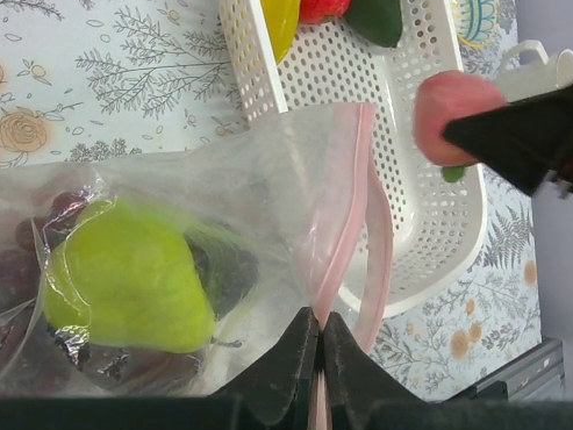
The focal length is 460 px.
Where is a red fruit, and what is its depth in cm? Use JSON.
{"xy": [324, 4], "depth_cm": 39.3}
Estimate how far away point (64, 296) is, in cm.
23.1
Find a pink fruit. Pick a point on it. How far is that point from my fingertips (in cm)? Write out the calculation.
Where the fingertips would meet: at (320, 319), depth ≈ 14.9 cm
Pink fruit: at (453, 94), depth ≈ 32.1 cm
Ahead = object depth - fingertip depth = 32.1 - 14.9 = 17.2 cm
Right of the fingertips ≈ 9.3 cm
Down from the fingertips ≈ -13.8 cm
Total distance = √(ahead² + right² + down²) = √(17.2² + 9.3² + (-13.8)²) = 23.9 cm
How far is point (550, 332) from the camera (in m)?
0.810
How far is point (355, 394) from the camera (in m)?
0.079
